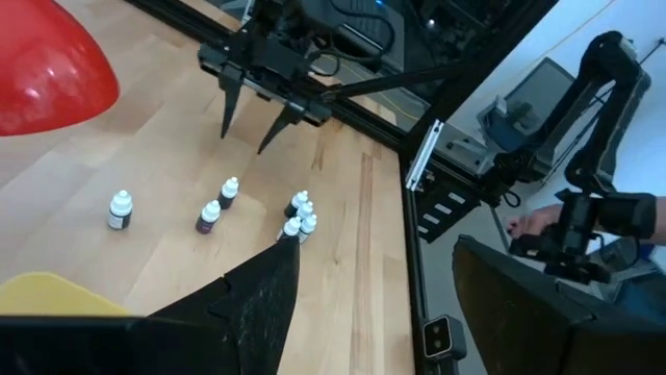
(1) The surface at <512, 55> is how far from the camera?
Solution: 283.8 cm
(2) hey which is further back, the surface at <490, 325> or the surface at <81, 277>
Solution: the surface at <81, 277>
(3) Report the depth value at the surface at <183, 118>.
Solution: 47.8 cm
